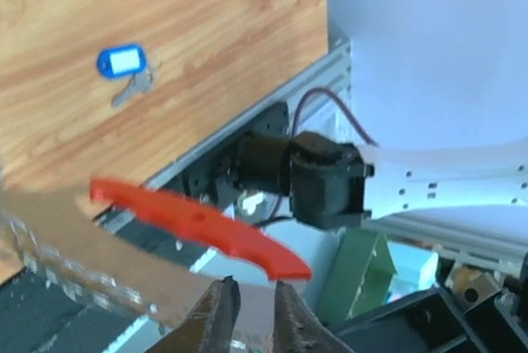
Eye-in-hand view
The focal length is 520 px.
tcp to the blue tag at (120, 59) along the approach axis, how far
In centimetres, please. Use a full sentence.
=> The along-axis distance from the fingertips to the blue tag at (120, 59) works out to 27.5 cm.
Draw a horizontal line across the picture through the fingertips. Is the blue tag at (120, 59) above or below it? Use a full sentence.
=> The blue tag at (120, 59) appears above the fingertips in the picture.
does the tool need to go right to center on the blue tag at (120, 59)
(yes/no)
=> No
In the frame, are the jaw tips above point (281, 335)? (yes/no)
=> Yes.
